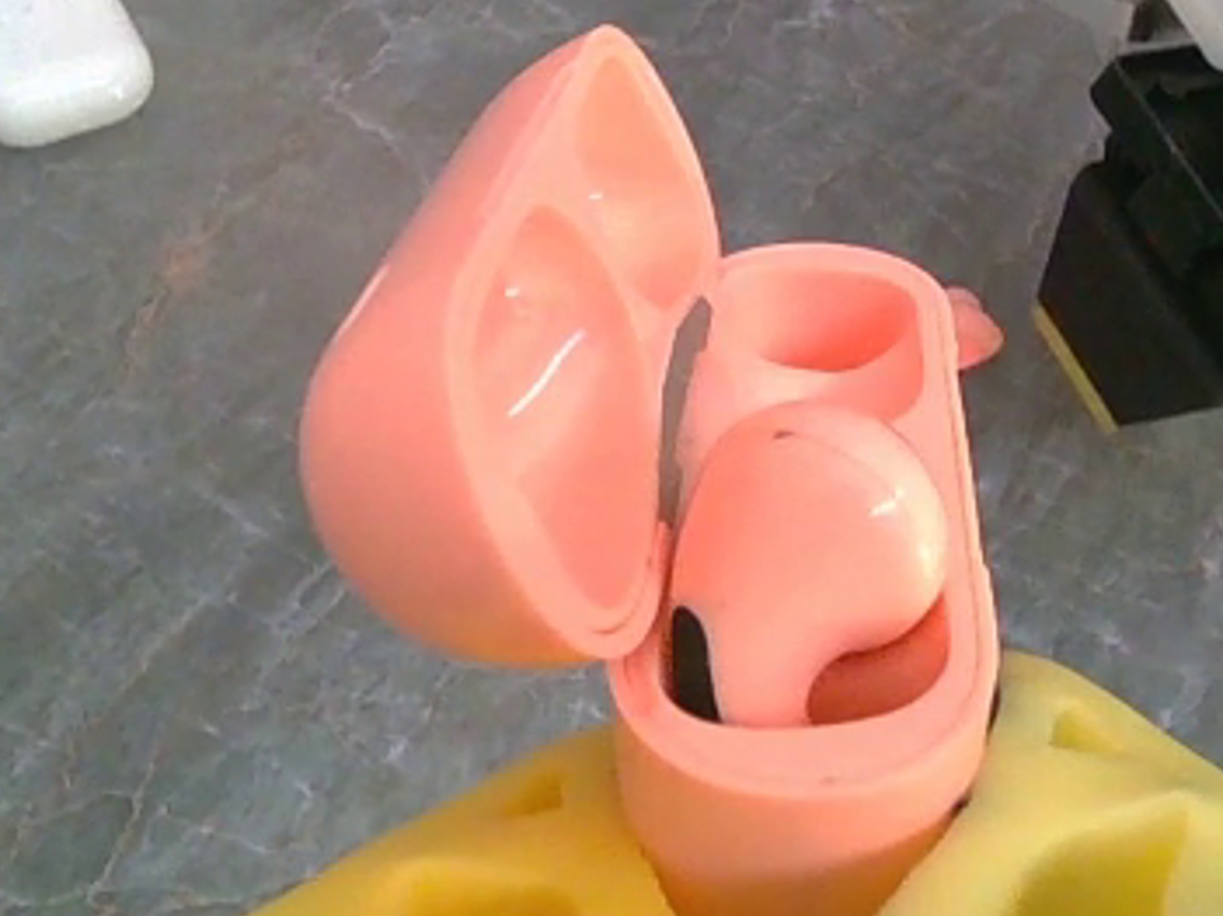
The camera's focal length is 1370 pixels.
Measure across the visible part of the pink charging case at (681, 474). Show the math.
Actual size: about 4.5 cm
Edge pixels: (439, 186), (957, 802)
Size in pixels = sqrt((957 - 439)^2 + (802 - 186)^2) = 805 px
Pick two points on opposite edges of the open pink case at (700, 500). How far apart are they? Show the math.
Actual size: about 4.5 cm
Edge pixels: (437, 187), (955, 803)
Size in pixels = sqrt((955 - 437)^2 + (803 - 187)^2) = 805 px
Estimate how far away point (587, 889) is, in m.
0.069
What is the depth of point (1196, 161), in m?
0.257
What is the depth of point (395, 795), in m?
0.267
